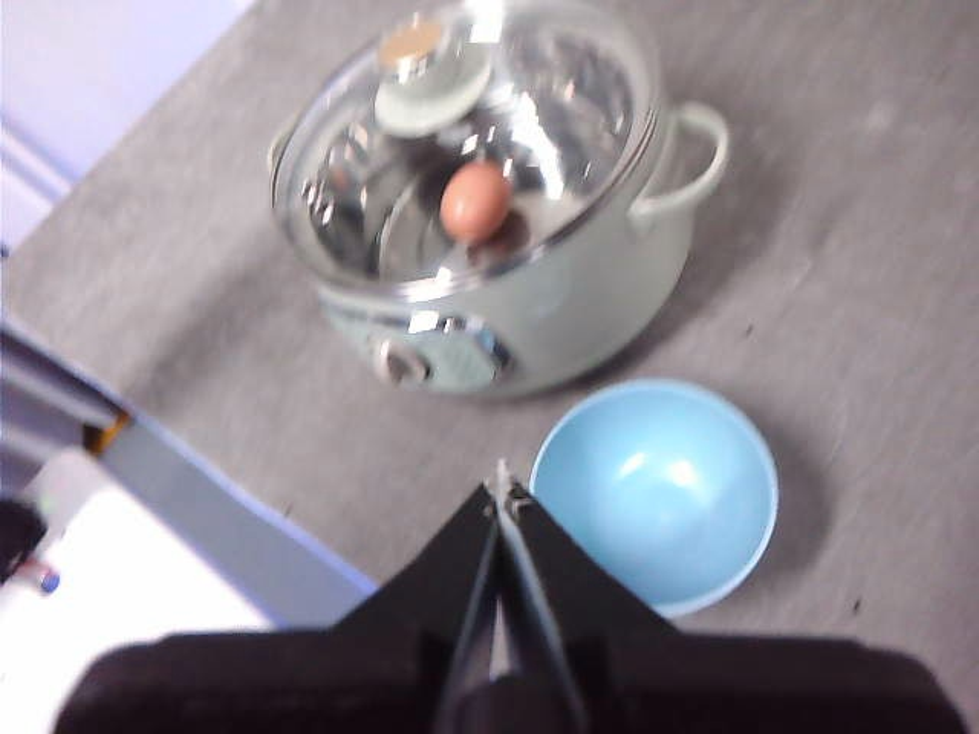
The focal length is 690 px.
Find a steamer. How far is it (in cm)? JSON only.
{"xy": [520, 306], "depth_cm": 35.6}
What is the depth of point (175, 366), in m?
0.59
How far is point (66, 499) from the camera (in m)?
0.55
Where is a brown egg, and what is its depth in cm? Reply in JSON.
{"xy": [476, 199], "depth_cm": 43.8}
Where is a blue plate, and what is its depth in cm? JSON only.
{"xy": [657, 493], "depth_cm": 38.5}
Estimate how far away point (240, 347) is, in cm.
57.1
